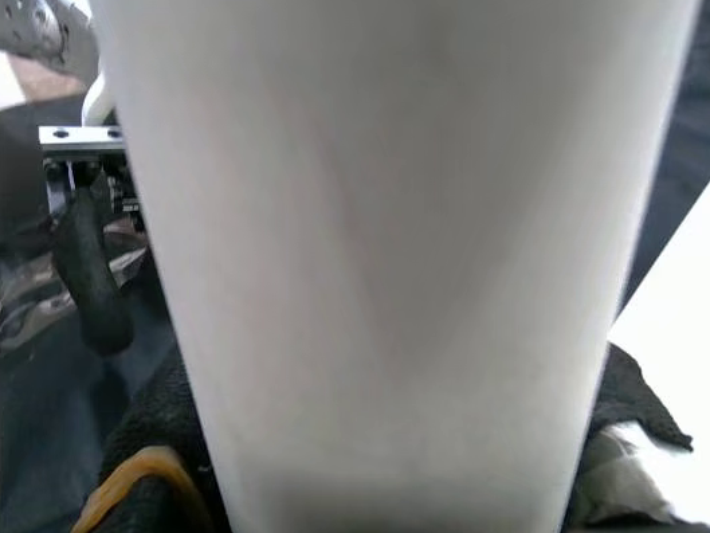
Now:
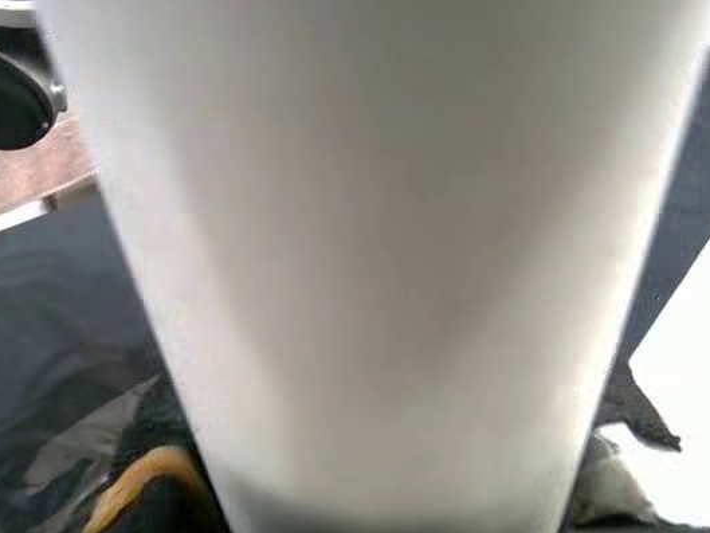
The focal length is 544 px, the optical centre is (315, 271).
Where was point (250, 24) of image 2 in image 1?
out of view
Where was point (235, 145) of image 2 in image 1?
out of view
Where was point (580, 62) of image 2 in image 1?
out of view
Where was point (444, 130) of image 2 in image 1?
out of view
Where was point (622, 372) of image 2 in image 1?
on the gripper
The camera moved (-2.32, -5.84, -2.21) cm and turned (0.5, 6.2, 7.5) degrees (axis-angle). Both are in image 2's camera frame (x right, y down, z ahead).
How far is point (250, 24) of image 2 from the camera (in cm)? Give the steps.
In image 1: out of view, so can't triangulate
Estimated depth ≈ 4.2 cm
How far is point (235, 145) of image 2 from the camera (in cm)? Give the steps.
In image 1: out of view, so can't triangulate
Estimated depth ≈ 4.8 cm
